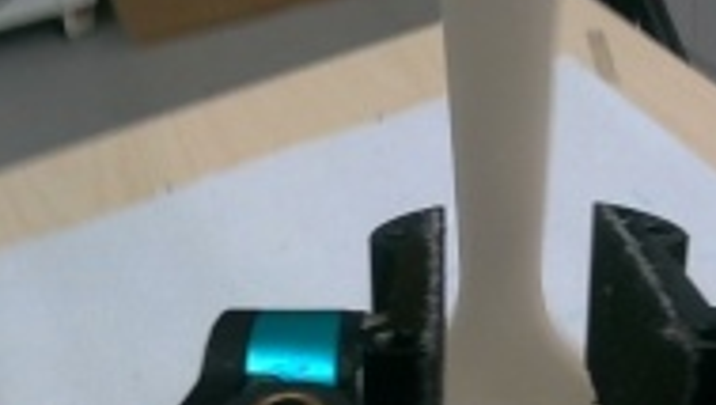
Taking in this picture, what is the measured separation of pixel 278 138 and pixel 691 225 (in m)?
0.246

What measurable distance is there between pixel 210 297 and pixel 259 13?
1584 mm

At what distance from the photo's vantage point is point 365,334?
0.260 ft

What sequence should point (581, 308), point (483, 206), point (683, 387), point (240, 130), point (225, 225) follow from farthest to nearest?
1. point (240, 130)
2. point (225, 225)
3. point (581, 308)
4. point (483, 206)
5. point (683, 387)

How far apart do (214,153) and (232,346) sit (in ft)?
1.427

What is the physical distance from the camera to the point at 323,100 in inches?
21.04

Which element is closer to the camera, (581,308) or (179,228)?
(581,308)

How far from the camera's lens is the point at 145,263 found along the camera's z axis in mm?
423

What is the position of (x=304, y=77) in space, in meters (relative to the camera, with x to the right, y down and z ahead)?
(-0.034, -0.082, 0.560)

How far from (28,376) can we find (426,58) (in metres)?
0.313

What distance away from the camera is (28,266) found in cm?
43.3

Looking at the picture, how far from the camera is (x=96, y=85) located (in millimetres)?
1756

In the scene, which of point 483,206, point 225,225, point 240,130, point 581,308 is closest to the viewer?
point 483,206

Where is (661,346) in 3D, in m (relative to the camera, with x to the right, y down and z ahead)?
(0.029, 0.014, 0.076)

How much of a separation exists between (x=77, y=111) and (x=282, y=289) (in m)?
1.410

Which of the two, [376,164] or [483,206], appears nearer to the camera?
[483,206]

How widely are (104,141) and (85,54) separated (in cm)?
141.5

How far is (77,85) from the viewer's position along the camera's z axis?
1.763 metres

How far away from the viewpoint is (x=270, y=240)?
42.4cm

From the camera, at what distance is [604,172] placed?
1.425 ft

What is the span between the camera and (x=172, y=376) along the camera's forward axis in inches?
14.45

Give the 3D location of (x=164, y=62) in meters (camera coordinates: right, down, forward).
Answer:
(-0.400, -0.292, 1.794)

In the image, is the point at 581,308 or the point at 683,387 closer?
the point at 683,387
